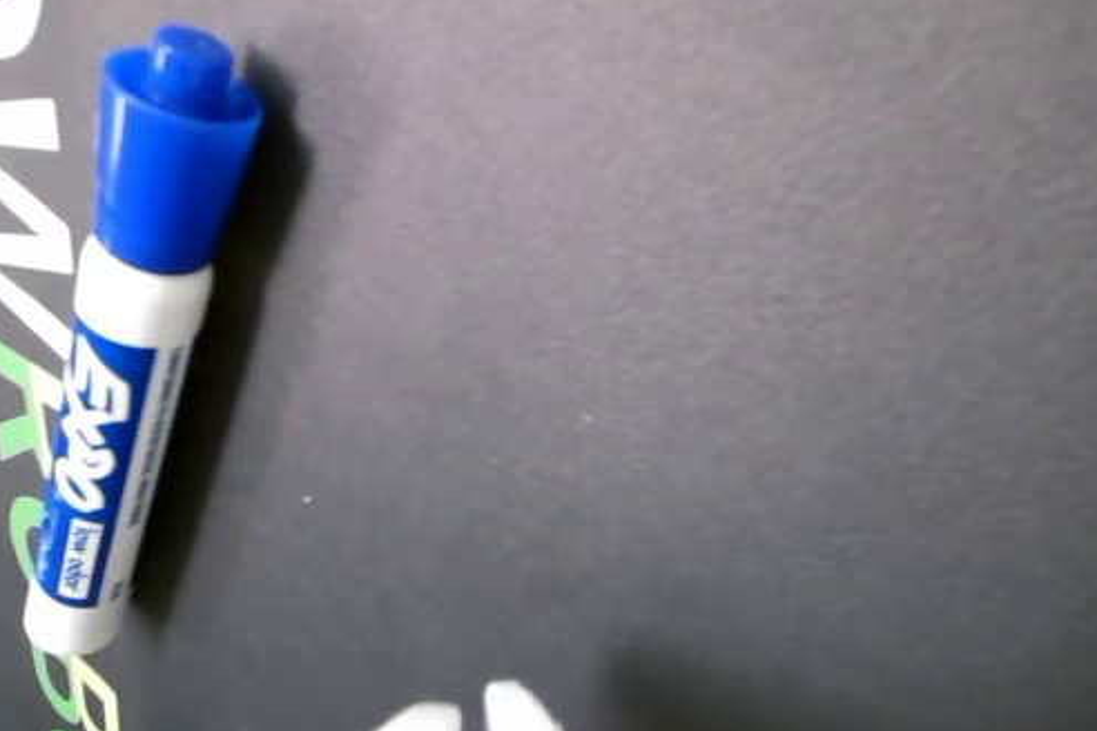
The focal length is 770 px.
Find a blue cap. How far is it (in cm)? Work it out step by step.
Pixel: (179, 125)
Edge pixels: (168, 273), (187, 27)
Span in the image = √((187 - 168)² + (273 - 27)²) = 247 px
Actual span ≈ 3.0 cm
Distance = focal length · actual span / span in the image = 770 · 3.0 / 247 = 9.4 cm
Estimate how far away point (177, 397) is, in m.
0.121
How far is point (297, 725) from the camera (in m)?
0.145
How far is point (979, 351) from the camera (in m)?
0.063
